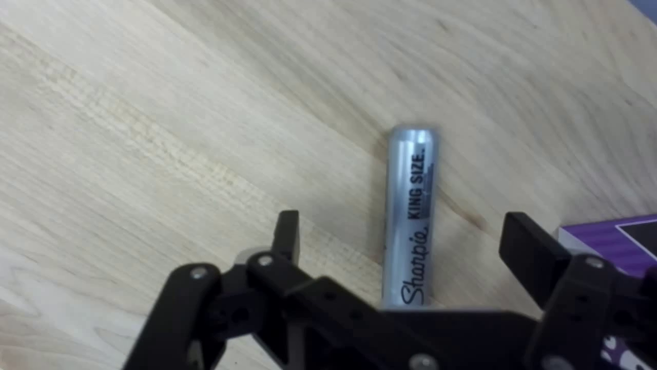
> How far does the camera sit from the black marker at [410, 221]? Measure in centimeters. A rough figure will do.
approx. 16 cm
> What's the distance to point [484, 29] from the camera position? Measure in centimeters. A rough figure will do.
approx. 15 cm
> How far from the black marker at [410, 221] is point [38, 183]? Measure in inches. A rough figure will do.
approx. 7 in
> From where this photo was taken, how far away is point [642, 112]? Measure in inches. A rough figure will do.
approx. 6 in
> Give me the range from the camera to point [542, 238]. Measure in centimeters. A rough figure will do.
approx. 13 cm
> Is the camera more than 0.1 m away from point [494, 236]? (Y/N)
Y
